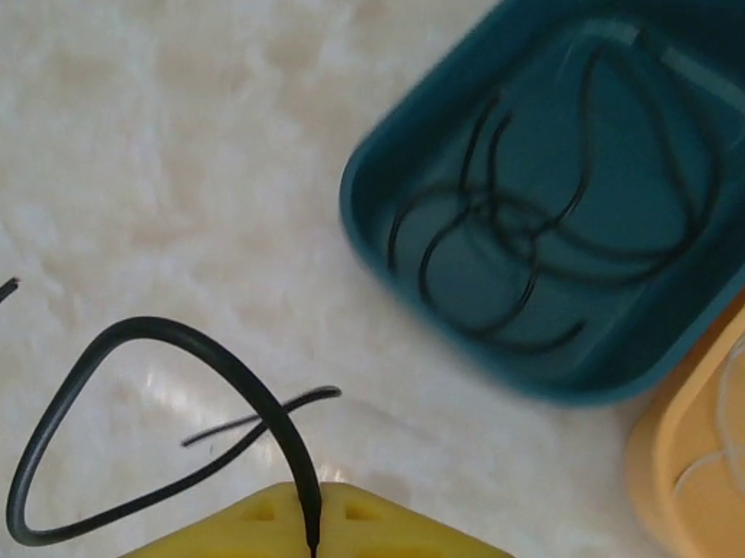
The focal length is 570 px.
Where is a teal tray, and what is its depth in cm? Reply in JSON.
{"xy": [543, 149], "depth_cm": 32.5}
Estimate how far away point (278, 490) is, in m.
0.087
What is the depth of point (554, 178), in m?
0.319
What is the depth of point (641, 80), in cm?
32.7
